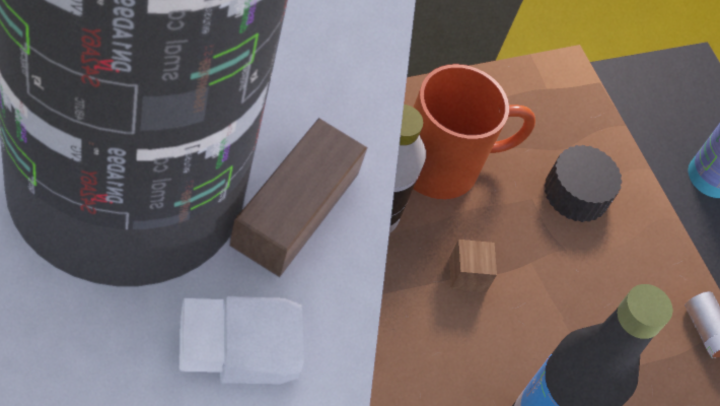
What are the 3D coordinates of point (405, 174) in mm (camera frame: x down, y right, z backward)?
(-23, 35, -938)

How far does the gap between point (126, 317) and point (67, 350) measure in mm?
23

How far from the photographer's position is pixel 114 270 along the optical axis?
16.48 inches

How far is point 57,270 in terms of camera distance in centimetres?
42.7

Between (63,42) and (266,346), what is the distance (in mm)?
134

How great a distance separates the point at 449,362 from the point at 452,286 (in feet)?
0.221

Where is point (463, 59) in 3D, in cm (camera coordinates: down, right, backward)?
(-19.7, 14.3, -165.0)

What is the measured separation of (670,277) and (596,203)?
0.094 m

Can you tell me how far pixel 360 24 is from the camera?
516 millimetres

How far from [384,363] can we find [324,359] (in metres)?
0.531

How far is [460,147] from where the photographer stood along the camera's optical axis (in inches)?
38.73

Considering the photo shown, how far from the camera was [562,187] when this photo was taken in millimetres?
1044

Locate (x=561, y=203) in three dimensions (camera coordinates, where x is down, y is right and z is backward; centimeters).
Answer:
(0.0, 17.7, -105.7)

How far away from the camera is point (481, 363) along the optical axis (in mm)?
971

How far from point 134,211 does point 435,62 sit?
1.272 meters

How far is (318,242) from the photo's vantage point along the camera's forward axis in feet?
1.490

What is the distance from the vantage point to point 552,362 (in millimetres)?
833

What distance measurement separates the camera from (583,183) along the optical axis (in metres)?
1.049
